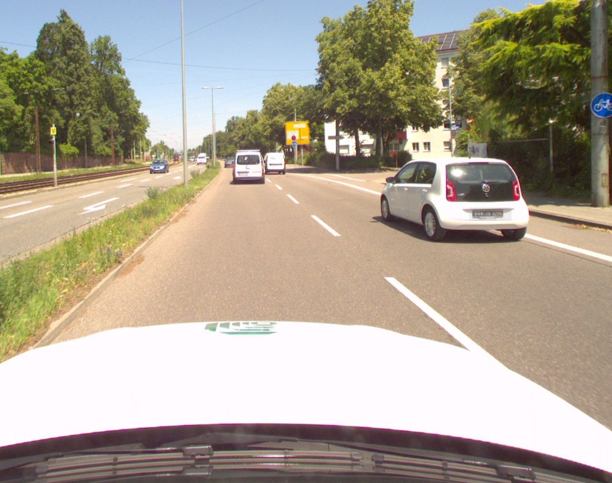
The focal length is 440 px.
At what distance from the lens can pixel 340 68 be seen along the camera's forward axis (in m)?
36.4

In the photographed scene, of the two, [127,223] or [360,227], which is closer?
[127,223]

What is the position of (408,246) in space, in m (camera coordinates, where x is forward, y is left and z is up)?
(7.78, -1.60, -0.04)

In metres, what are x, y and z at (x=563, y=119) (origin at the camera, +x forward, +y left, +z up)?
(14.03, -7.43, 3.62)

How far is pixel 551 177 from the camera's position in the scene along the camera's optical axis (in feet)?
48.1

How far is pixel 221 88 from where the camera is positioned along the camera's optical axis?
4360 cm

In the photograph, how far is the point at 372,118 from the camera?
125ft

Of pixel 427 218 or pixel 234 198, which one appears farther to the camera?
pixel 234 198

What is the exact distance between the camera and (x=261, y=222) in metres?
10.2

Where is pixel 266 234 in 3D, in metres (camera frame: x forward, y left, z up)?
(8.69, 0.82, 0.15)

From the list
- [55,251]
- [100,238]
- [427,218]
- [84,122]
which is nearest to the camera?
[55,251]

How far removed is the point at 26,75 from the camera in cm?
4115

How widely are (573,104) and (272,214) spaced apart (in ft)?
29.8

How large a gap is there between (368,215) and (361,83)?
2711 centimetres

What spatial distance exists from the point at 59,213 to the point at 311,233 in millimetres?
7927

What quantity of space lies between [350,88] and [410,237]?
30313 mm

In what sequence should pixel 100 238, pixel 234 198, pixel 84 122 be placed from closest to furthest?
pixel 100 238 < pixel 234 198 < pixel 84 122

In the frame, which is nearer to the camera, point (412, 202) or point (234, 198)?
point (412, 202)

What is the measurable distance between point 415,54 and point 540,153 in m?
24.9

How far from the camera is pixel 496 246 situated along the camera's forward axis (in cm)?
797

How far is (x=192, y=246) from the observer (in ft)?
24.3

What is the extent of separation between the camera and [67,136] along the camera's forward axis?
199ft

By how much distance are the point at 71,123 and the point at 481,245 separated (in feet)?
215
